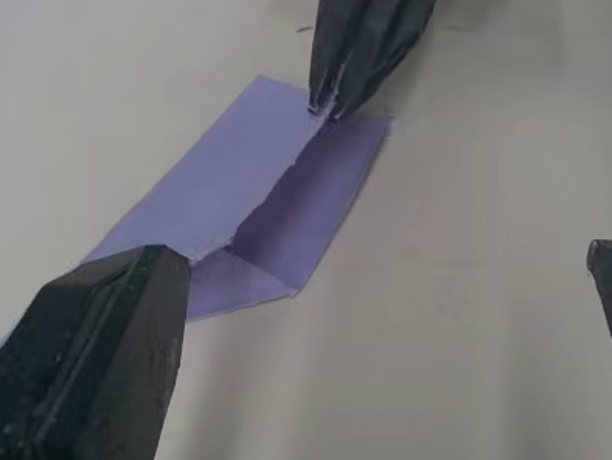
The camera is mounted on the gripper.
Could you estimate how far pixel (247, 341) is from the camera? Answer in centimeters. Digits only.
19.2
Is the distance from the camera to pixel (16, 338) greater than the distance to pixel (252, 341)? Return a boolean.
false
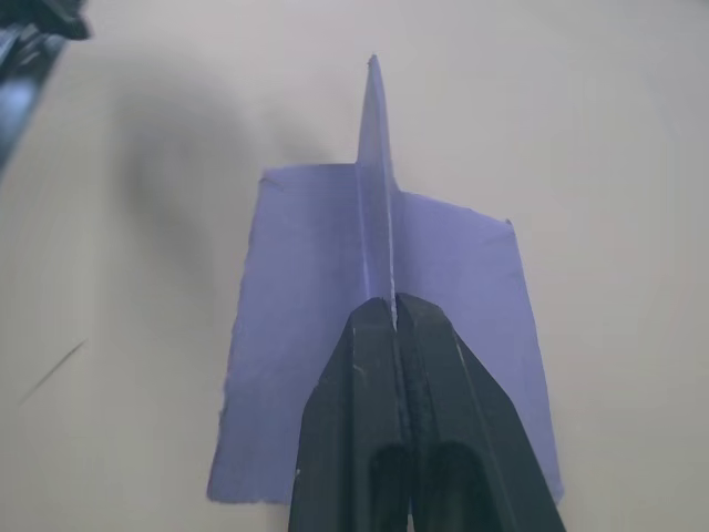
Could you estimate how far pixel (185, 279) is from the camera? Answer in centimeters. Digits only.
14.5
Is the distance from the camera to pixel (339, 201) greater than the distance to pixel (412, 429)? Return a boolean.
true
